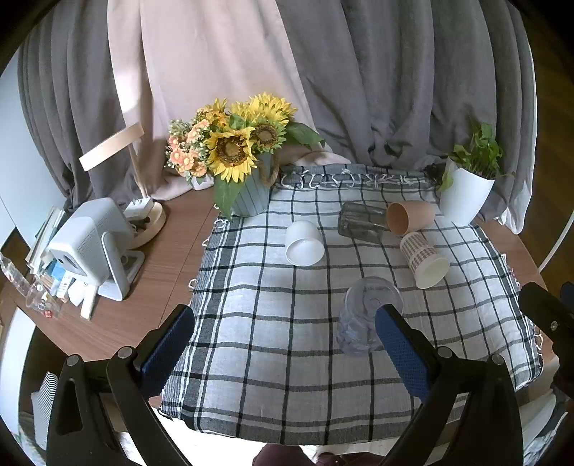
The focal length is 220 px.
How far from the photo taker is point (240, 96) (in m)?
0.453

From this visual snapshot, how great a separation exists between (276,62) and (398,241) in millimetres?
483

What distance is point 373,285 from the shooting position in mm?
219

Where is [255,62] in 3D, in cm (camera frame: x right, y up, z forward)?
(-6.7, 41.3, 37.5)

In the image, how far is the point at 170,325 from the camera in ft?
0.275

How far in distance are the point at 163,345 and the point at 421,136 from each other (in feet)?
2.040

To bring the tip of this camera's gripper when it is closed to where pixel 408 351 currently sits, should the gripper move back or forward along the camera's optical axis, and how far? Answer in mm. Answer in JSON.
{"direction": "back", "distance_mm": 59}

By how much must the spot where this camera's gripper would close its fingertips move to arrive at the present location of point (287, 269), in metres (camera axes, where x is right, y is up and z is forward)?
(0.006, -0.012, 0.268)

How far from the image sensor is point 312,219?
492mm

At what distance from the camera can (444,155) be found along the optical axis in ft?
1.708

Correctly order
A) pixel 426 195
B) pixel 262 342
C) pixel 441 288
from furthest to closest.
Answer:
1. pixel 426 195
2. pixel 441 288
3. pixel 262 342

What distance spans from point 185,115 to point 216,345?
0.516 metres

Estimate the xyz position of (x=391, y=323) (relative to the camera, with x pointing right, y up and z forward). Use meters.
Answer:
(0.051, -0.038, 0.091)

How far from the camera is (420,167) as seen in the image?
0.541 metres

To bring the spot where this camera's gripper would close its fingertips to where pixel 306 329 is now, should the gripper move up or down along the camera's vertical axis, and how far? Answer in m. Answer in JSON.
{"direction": "down", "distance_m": 0.096}

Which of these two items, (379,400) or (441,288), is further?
(441,288)

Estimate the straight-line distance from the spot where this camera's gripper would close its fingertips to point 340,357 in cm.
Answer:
20.9

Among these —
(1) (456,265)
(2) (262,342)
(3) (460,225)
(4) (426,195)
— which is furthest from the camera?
(4) (426,195)

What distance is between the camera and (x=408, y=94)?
375mm

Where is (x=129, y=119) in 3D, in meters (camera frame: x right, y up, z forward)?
(-0.451, 0.360, 0.444)

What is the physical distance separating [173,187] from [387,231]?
2.087 feet

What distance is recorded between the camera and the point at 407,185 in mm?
554

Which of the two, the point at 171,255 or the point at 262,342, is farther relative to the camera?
the point at 171,255

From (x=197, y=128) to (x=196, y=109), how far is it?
187 mm

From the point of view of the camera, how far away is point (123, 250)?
37.7cm

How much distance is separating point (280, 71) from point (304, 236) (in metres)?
0.390
